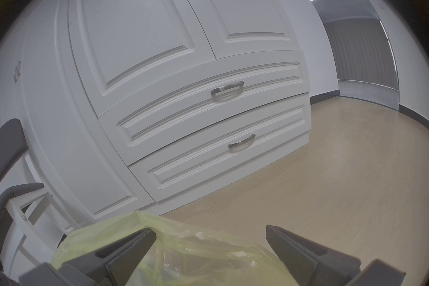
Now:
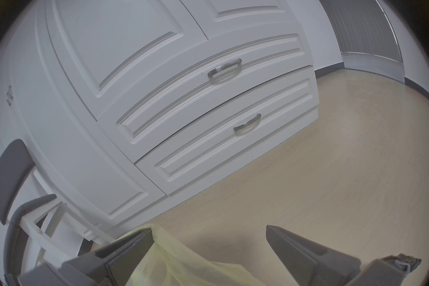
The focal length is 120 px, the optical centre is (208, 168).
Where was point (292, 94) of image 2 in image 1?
[286, 119]
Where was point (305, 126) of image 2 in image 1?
[296, 150]
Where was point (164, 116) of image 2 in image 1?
[164, 125]
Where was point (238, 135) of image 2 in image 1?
[231, 152]
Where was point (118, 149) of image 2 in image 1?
[115, 149]
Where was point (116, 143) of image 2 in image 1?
[113, 143]
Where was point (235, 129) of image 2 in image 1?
[229, 146]
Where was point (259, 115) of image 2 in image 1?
[254, 135]
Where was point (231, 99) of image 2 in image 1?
[229, 117]
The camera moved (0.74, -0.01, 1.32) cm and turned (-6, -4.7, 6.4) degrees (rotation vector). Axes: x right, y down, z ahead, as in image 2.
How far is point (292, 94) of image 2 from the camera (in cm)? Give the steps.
Same point in image 1: (286, 119)
Lens distortion: too large to triangulate
Depth by eye ≈ 34.9 cm
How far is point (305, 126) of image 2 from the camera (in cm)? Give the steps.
Same point in image 1: (296, 150)
Lens distortion: too large to triangulate
Depth by eye ≈ 45.1 cm
